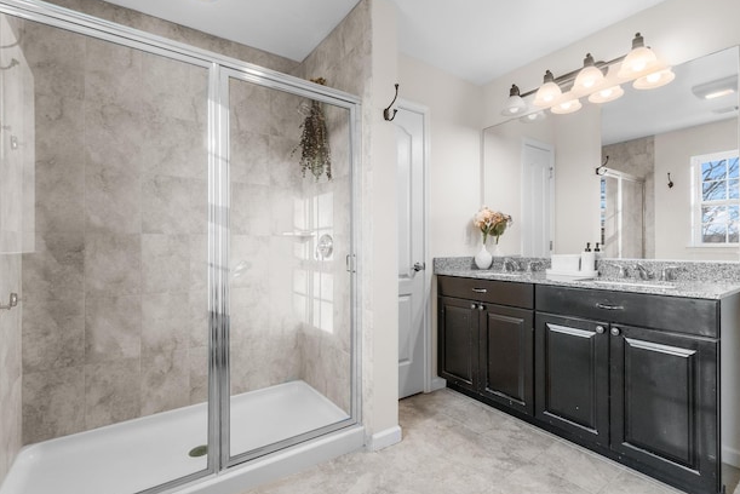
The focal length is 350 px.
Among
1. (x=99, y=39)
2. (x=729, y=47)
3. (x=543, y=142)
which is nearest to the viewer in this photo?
(x=99, y=39)

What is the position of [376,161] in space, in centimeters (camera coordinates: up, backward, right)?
(51, -211, 4)

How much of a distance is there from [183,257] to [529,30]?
2.72 meters

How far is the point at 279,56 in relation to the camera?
2.85 m

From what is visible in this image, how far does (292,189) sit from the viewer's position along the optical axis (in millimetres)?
2037

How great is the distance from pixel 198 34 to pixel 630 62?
284 centimetres

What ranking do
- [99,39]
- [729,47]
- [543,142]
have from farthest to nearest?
[543,142], [729,47], [99,39]

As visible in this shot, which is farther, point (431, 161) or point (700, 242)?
point (431, 161)

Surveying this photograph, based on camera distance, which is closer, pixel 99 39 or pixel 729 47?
pixel 99 39

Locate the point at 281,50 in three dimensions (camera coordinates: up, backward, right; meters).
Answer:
(1.53, -2.76, -0.68)

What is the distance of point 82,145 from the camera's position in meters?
1.93

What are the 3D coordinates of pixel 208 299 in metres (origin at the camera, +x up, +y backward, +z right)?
(-0.26, -1.77, -0.80)

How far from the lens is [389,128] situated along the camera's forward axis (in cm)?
217

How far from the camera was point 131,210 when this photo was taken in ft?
6.78

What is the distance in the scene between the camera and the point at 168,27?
242cm

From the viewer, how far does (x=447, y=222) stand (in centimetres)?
303

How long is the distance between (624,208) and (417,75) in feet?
5.97

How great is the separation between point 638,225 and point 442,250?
1.35m

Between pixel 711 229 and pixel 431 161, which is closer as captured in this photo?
pixel 711 229

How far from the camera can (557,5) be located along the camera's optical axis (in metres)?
2.20

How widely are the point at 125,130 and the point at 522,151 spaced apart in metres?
2.79

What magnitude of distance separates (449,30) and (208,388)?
2.70 m

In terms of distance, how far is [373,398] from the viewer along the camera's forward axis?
2078 millimetres
